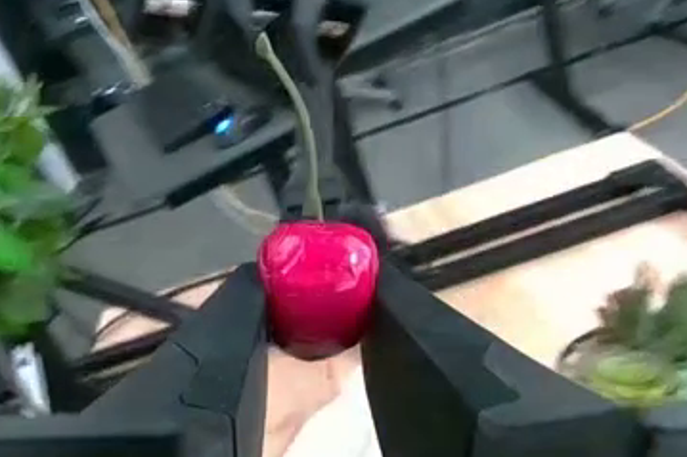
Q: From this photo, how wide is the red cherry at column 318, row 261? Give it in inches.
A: 0.6
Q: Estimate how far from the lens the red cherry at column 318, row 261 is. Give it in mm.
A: 94
